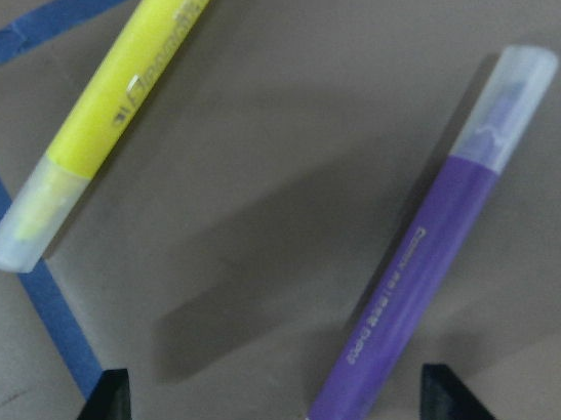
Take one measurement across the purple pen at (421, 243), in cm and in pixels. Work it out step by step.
True size ≈ 1.5 cm
Opposite edges: (405, 235), (451, 259)
Size in the image = sqrt((451 - 405)^2 + (259 - 235)^2) = 52 px
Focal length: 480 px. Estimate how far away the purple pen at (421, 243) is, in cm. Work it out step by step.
Depth = focal length * true size / size in the image = 480 * 1.5 / 52 = 13.8 cm
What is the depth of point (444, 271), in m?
0.142
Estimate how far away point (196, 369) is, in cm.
15.5
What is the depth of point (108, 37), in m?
0.144
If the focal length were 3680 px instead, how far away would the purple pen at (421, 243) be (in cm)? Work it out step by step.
Depth = focal length * true size / size in the image = 3680 * 1.5 / 52 = 106.2 cm
